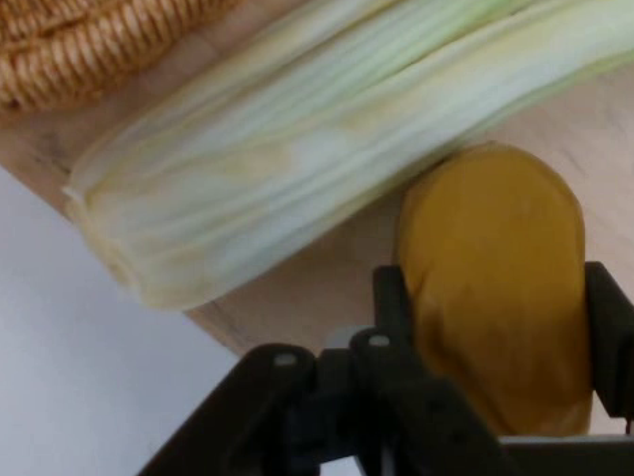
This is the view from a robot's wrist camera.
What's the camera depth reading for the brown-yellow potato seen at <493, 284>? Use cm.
Close to 17.6 centimeters.
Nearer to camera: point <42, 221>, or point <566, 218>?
Point <566, 218> is nearer the lens.
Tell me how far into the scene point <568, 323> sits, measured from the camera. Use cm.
Somewhere near 17.3 centimeters.
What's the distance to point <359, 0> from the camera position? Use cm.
That's 21.8 centimeters.
